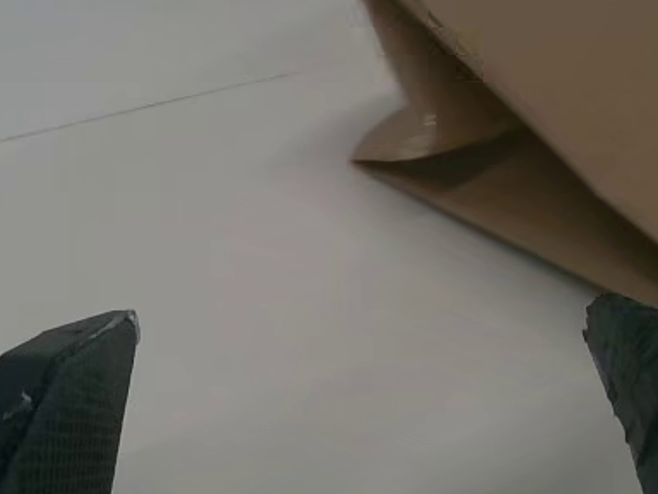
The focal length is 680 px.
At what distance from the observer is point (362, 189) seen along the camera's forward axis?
222 mm

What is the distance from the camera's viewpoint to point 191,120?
10.21 inches

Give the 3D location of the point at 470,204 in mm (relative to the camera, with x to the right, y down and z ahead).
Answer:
(42, -12, 202)

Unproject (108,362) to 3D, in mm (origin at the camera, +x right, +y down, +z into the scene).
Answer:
(-29, 15, 87)

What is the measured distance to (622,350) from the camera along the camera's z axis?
0.303 ft

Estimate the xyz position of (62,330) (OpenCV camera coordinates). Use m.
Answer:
(-0.034, 0.011, 0.086)

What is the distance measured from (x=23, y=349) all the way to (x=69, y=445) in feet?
0.040

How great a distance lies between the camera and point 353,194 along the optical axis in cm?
22.1

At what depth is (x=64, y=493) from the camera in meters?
0.070

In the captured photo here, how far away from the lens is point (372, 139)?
233 mm

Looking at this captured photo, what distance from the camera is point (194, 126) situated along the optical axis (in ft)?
0.844

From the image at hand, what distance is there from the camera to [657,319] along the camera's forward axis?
0.285ft

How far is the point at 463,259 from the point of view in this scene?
0.635ft
